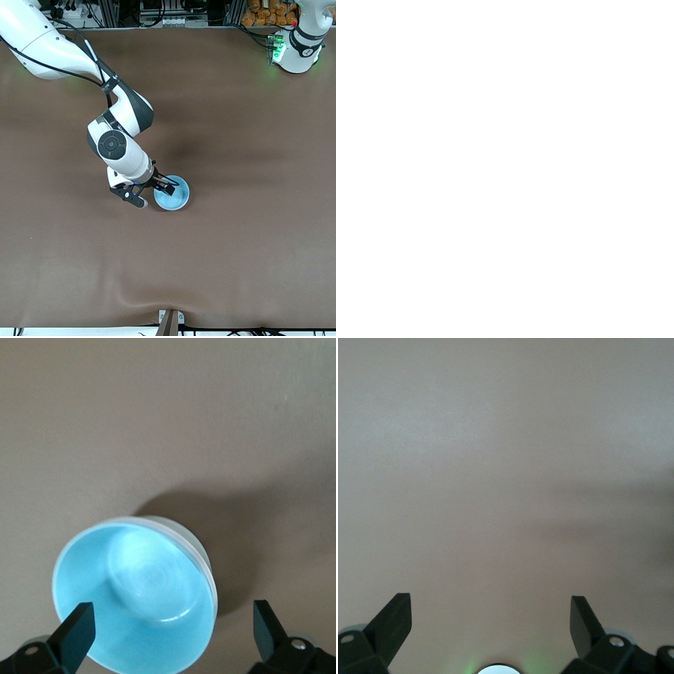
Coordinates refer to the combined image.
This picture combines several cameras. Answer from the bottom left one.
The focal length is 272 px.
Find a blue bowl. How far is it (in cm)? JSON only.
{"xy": [135, 611], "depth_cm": 22.9}
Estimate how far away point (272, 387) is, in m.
0.186
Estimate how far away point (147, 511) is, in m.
0.222
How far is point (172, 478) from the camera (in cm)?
21.4
